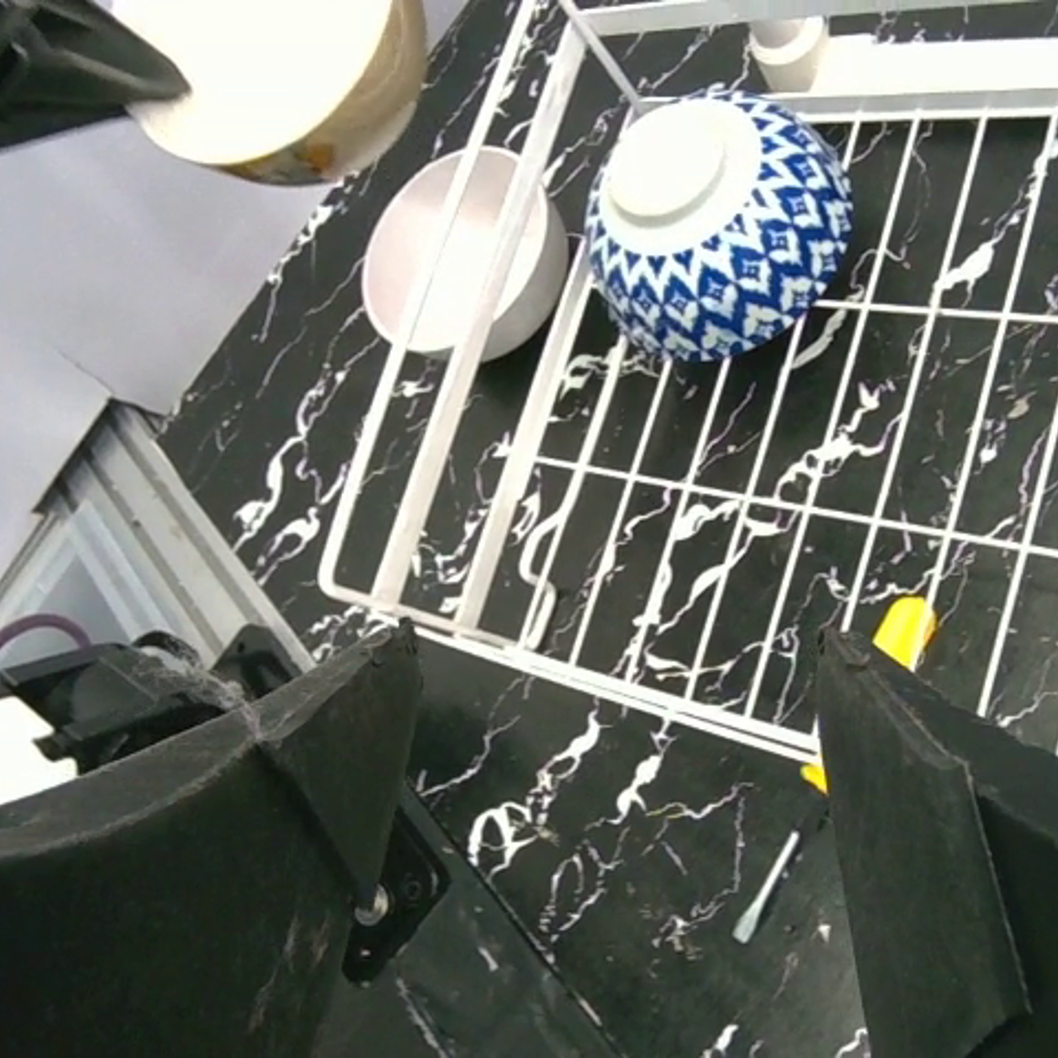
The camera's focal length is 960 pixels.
Input: Grasp planning: width of the blue-white patterned bowl located at (719, 203), in cm? Leave out the unit.
Output: 10.5
Input: closest to cam between the white bowl located at (395, 241) and the blue-white patterned bowl located at (719, 203)?
Output: blue-white patterned bowl
